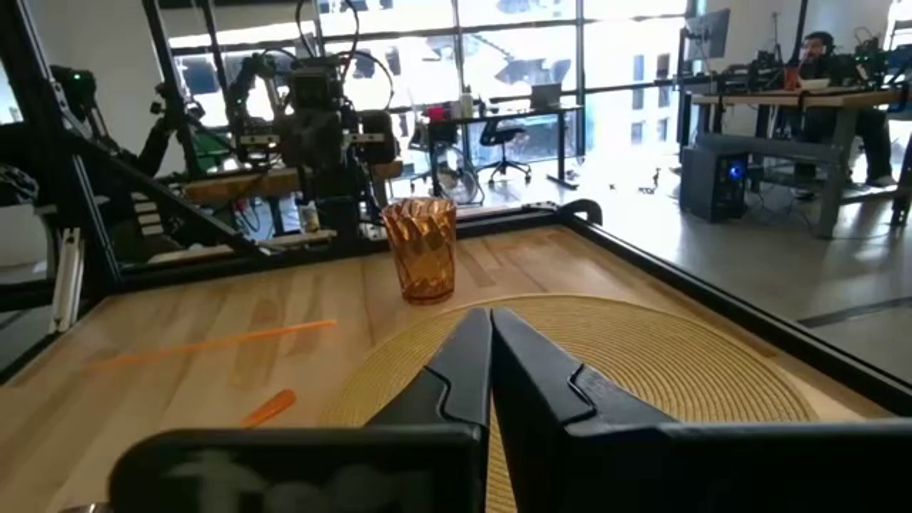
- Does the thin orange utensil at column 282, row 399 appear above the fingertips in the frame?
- no
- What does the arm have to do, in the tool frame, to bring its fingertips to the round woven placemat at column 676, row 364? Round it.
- right 7 inches, down 7 inches and forward 10 inches
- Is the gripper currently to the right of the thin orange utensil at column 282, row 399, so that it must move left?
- yes
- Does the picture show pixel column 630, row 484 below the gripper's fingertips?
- yes
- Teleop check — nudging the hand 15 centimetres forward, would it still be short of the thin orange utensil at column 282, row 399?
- yes
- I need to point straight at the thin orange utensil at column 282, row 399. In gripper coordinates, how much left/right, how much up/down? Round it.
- left 6 inches and down 8 inches
